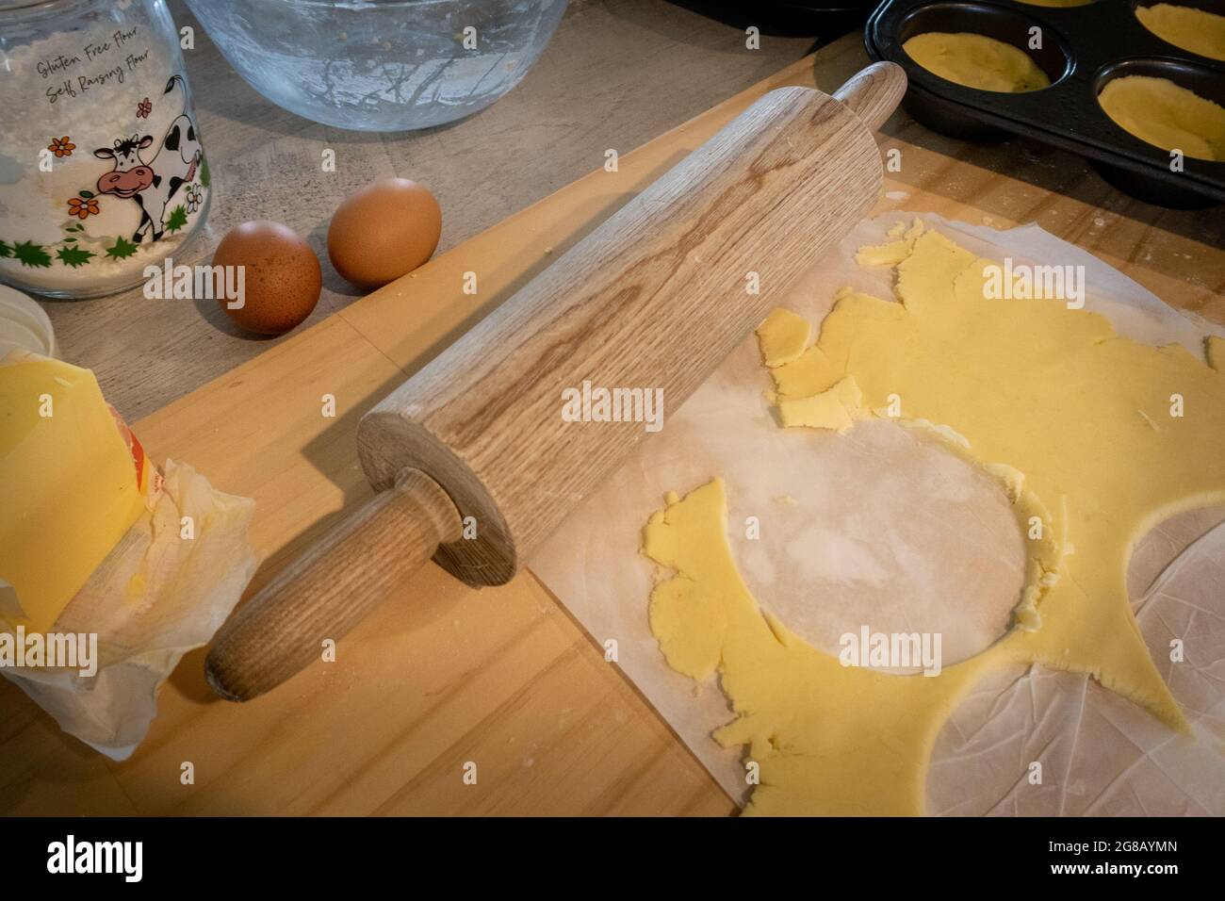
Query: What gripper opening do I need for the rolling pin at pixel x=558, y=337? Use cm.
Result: My estimate is 7.0cm.
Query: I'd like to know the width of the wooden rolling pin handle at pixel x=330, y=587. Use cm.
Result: 2.9cm, roughly.
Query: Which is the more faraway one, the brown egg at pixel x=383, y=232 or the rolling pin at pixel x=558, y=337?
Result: The brown egg sits farther back.
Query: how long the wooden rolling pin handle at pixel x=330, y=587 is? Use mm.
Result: Somewhere around 102mm.
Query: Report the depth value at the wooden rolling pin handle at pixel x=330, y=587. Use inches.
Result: That's 15.3in.
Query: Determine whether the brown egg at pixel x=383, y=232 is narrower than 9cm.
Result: yes
